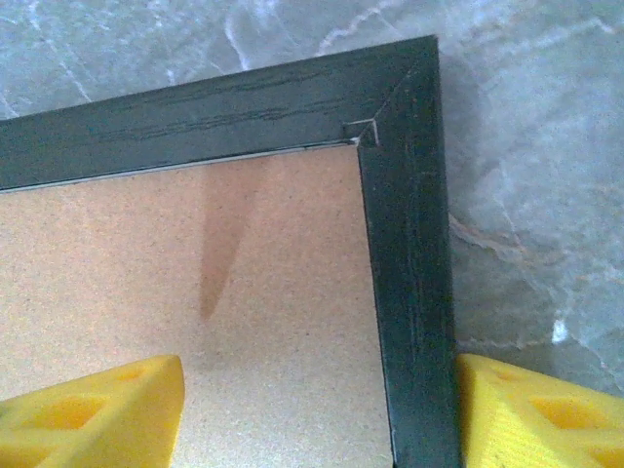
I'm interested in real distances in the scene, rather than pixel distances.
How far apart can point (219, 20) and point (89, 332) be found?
3.93 inches

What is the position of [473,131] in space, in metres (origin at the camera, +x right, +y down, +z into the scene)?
(0.032, -0.021, 0.078)

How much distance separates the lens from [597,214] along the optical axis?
7.7 centimetres

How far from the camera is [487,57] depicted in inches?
2.92

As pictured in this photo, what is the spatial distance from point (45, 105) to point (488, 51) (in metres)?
0.108

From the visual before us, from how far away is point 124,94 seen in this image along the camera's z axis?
9.3 cm

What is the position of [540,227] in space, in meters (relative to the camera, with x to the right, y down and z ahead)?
(0.048, -0.001, 0.081)

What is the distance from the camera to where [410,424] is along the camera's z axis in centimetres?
8.9

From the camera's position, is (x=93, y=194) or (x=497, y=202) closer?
(x=497, y=202)

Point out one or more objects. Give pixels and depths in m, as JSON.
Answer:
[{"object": "board", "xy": [196, 264], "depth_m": 0.103}]

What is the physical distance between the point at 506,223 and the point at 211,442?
0.107 metres

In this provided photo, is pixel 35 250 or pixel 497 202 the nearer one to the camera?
pixel 497 202

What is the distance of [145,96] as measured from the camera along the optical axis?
9.0cm

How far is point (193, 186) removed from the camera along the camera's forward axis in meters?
0.097

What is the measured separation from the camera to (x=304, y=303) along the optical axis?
9.8cm

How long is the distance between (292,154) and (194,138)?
23 millimetres

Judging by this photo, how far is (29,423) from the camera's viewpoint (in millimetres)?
63
